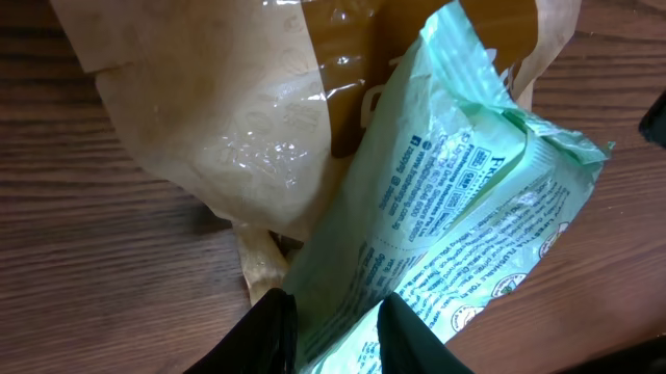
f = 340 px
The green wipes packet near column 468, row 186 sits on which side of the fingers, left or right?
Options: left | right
right
